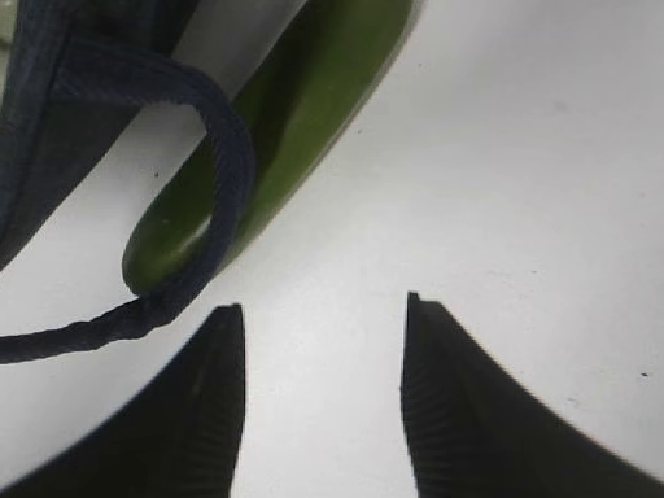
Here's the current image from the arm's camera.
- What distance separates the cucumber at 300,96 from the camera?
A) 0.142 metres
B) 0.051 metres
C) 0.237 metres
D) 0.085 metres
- C) 0.237 metres
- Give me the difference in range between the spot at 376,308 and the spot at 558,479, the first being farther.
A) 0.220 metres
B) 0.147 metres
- A) 0.220 metres
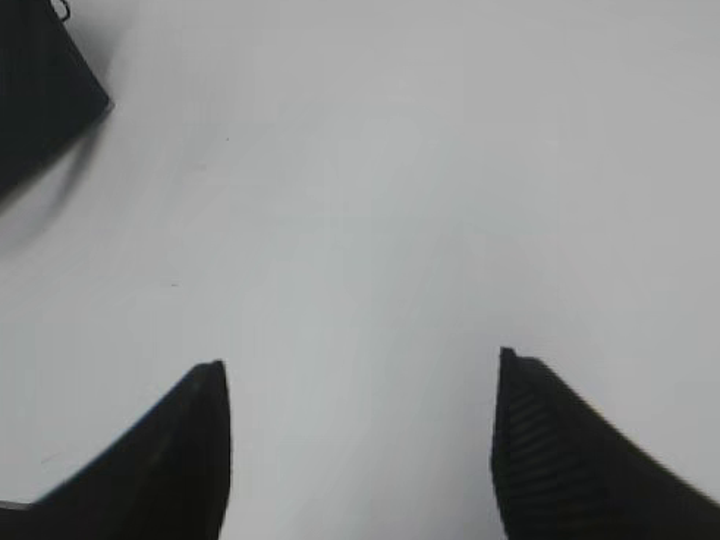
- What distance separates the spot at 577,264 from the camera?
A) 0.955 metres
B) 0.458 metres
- B) 0.458 metres
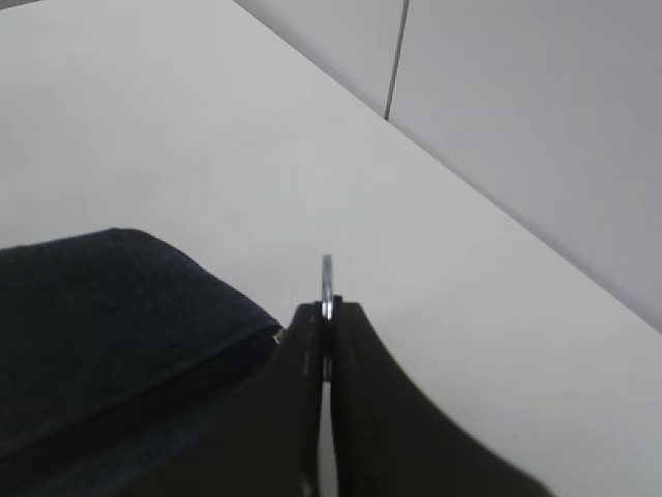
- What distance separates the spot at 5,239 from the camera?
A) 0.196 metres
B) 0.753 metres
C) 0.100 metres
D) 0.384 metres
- D) 0.384 metres
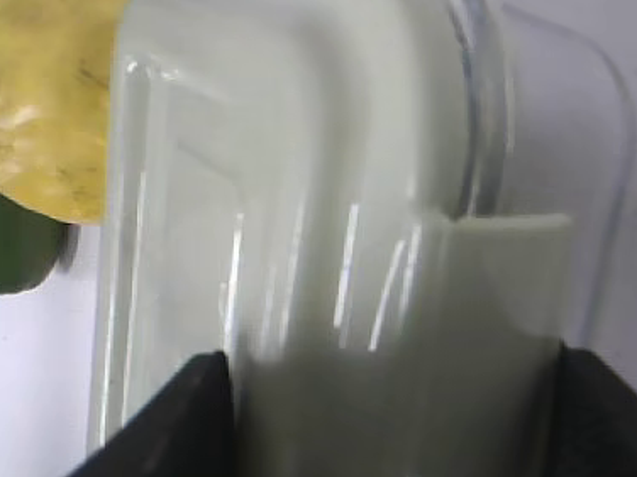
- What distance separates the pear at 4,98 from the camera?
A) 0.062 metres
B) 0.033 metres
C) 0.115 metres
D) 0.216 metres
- D) 0.216 metres
